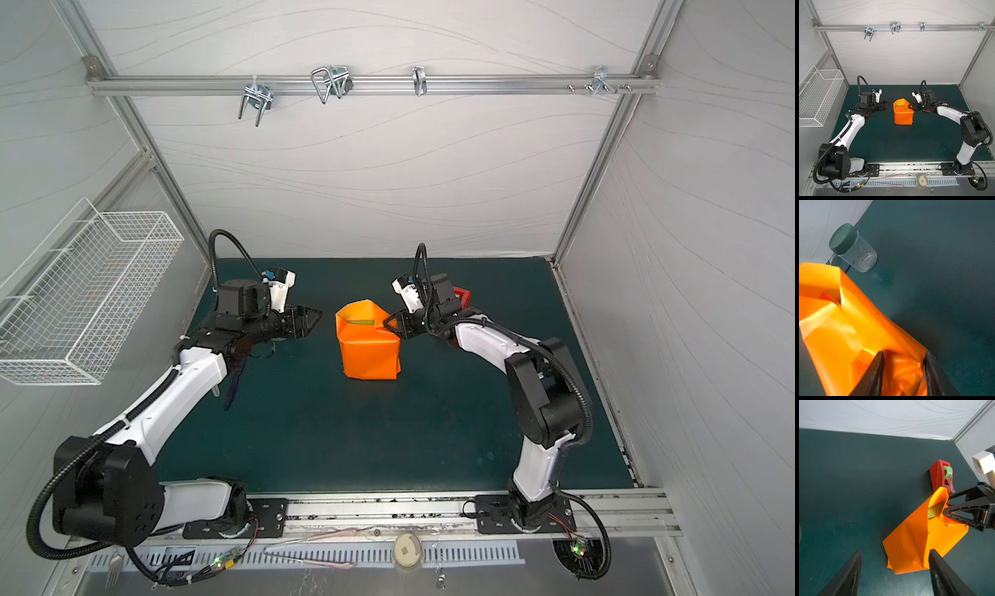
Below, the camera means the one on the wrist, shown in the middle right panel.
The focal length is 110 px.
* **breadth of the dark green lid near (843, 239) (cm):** 8
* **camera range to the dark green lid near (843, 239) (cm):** 28
